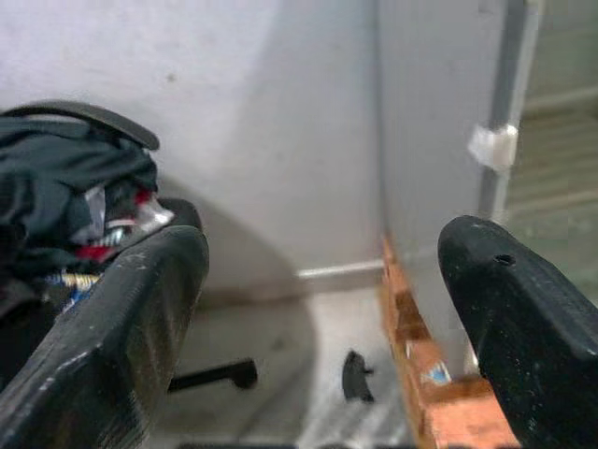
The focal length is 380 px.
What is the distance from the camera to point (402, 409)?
82.2cm

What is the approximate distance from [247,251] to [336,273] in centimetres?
25.1

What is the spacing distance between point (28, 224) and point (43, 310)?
137 millimetres

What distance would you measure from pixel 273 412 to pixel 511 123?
763 millimetres

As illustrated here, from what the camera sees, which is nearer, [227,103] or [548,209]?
[548,209]

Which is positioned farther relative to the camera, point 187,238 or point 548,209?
point 548,209

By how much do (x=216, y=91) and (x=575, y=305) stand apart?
2.654ft

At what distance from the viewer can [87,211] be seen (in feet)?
1.936

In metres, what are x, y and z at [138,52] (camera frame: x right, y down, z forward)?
(-0.314, -0.339, 0.732)

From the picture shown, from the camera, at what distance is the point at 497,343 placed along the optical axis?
0.244 ft

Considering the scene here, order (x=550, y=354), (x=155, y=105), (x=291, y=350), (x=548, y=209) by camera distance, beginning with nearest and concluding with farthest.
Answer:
(x=550, y=354)
(x=548, y=209)
(x=155, y=105)
(x=291, y=350)

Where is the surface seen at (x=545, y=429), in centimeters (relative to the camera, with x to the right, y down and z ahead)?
(4.1, 3.4, 6.3)

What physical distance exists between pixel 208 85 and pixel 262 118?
127 mm

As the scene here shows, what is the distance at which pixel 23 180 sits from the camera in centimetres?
54.4

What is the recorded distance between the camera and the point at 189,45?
728 millimetres

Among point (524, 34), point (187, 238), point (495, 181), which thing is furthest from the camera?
point (495, 181)

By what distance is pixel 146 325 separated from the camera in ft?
0.214

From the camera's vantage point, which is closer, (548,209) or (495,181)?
(495,181)

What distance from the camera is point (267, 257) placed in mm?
1010

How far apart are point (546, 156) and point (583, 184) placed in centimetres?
8.8

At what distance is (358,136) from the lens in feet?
2.782

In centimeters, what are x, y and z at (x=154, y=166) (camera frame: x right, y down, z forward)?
(-26.5, -11.0, 68.9)

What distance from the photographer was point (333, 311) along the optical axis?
104.2 centimetres
